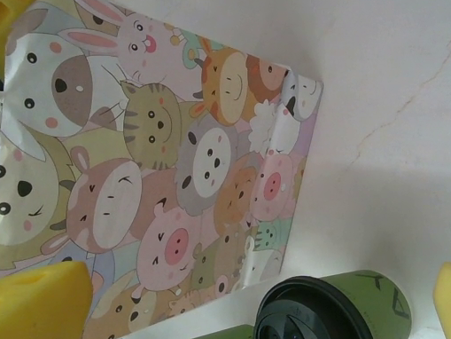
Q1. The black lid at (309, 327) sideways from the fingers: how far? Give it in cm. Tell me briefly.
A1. Something like 2.9 cm to the right.

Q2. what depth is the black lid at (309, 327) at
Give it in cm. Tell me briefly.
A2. Somewhere near 20.6 cm.

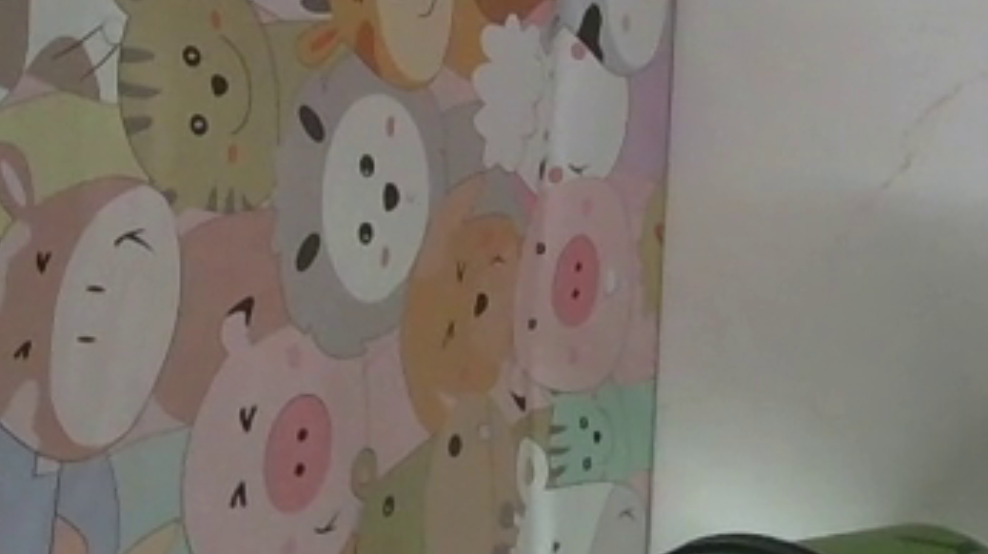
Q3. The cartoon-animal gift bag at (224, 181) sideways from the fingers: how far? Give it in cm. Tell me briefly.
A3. Something like 6.8 cm to the left.

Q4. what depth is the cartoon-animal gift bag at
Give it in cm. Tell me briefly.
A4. Somewhere near 24.8 cm.

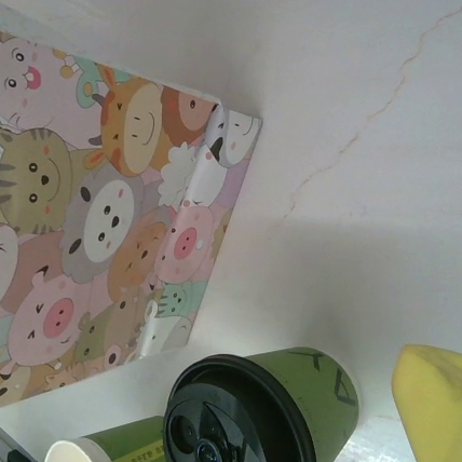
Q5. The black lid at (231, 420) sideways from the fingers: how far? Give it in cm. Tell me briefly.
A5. Something like 2.4 cm to the right.

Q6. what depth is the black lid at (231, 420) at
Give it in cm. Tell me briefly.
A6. Somewhere near 20.4 cm.

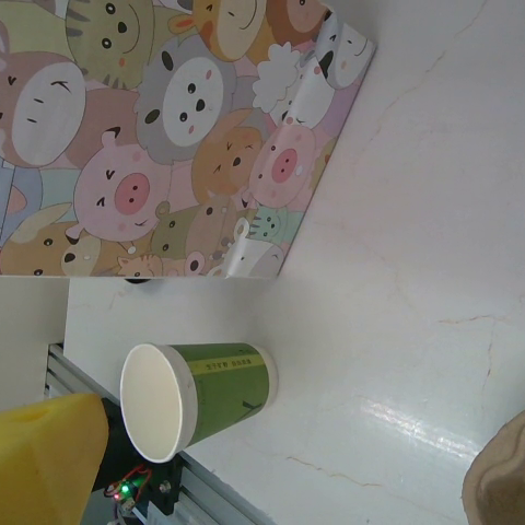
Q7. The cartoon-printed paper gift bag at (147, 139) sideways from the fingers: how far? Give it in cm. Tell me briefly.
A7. Something like 9.5 cm to the left.

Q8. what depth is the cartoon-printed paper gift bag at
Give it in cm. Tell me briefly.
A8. Somewhere near 23.8 cm.

